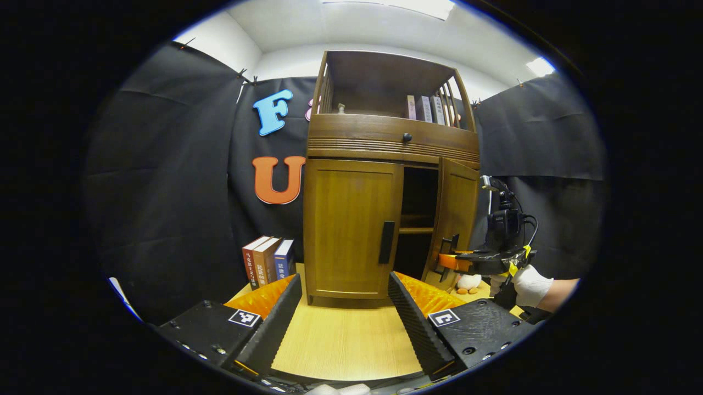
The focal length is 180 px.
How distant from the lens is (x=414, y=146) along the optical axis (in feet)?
1.579

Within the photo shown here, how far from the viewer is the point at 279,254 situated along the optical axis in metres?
0.501

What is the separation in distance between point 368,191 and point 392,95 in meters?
0.739

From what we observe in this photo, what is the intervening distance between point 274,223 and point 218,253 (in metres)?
0.395

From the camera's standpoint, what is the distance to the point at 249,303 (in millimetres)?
87

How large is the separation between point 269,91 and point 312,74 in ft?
1.103

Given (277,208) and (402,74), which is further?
(277,208)

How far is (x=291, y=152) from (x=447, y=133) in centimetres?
80.0

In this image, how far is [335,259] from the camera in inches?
20.81

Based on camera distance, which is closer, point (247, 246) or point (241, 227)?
point (247, 246)

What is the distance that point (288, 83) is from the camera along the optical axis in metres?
0.898

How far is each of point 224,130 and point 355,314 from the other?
1.184 metres

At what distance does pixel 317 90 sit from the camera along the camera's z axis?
49.2 centimetres

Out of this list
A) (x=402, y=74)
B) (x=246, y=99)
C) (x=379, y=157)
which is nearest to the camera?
(x=379, y=157)

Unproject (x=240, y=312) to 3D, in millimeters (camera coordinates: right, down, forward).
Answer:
(-62, 74, 66)

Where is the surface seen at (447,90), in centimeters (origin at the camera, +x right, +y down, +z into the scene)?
(50.3, -62.9, 61.3)

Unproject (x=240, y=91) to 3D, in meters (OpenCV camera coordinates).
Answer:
(-0.718, -0.825, 0.789)

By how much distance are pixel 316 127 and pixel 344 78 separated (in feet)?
1.633

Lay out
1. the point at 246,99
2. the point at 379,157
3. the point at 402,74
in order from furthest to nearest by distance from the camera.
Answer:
1. the point at 246,99
2. the point at 402,74
3. the point at 379,157

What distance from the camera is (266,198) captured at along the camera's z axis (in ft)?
3.063

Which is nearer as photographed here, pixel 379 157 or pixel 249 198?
pixel 379 157

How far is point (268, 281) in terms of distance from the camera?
1.707 ft

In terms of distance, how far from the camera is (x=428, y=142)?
18.89 inches
